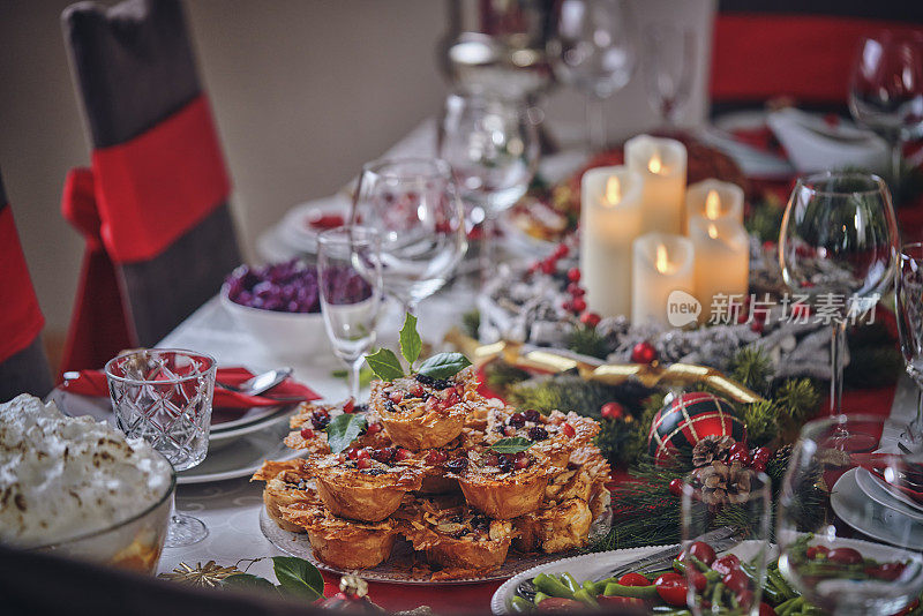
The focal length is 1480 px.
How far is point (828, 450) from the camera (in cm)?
97.7
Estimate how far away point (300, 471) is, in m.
1.154
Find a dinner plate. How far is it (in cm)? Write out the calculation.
Pixel: (405, 556)
Opposite edges: (260, 528), (599, 539)
Apparent size = √((599 − 260)² + (539 − 528)²) = 339 px
Actual size ≈ 25.4 cm
Distance = focal length × actual size / apparent size = 1480 × 25.4 / 339 = 110.9 cm
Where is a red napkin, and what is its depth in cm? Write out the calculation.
Pixel: (220, 393)
Opposite edges: (64, 382), (317, 396)
Apparent size = √((317 − 64)² + (396 − 382)²) = 253 px
Actual size ≈ 22.3 cm
Distance = focal length × actual size / apparent size = 1480 × 22.3 / 253 = 130.5 cm
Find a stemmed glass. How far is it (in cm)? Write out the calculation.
Pixel: (839, 254)
Opposite edges: (839, 173), (850, 445)
Apparent size = √((850 − 839)² + (445 − 173)²) = 272 px
Actual size ≈ 22.7 cm
Distance = focal length × actual size / apparent size = 1480 × 22.7 / 272 = 123.5 cm
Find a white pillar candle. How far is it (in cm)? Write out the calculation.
Pixel: (608, 237)
Opposite edges: (606, 315), (612, 167)
Apparent size = √((612 − 606)² + (315 − 167)²) = 148 px
Actual size ≈ 14.5 cm
Distance = focal length × actual size / apparent size = 1480 × 14.5 / 148 = 145.0 cm
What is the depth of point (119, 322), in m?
1.863
